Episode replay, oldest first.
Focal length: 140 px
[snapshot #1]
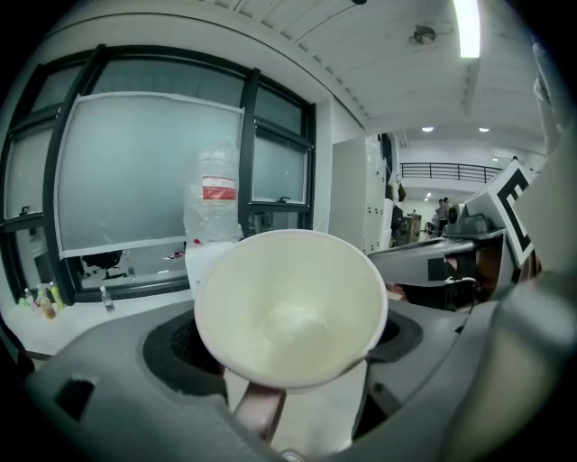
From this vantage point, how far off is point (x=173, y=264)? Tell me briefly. 1050 mm from the camera.
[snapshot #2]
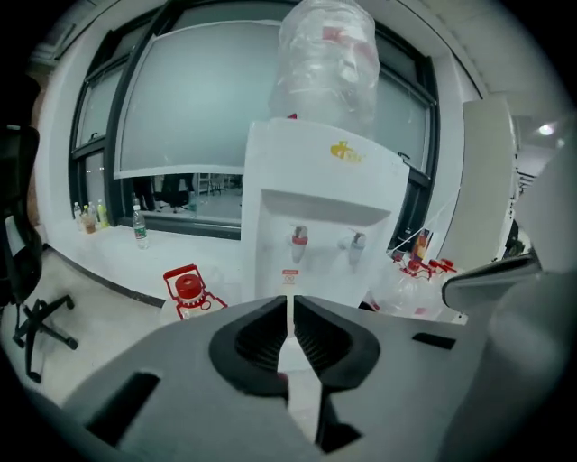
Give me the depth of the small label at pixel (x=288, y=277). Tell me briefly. Depth: 280 mm.
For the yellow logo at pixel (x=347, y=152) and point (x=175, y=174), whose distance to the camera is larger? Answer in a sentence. I think point (x=175, y=174).
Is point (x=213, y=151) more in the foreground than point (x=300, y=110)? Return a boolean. False
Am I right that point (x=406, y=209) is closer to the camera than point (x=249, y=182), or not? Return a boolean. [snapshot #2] False
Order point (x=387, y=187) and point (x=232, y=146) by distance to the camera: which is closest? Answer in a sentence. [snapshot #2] It's point (x=387, y=187).
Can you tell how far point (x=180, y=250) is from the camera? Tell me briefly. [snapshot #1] 1123 mm.
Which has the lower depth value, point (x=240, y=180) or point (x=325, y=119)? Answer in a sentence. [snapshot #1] Point (x=240, y=180) is closer.
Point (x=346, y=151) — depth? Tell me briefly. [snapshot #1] Looks like 1299 mm.
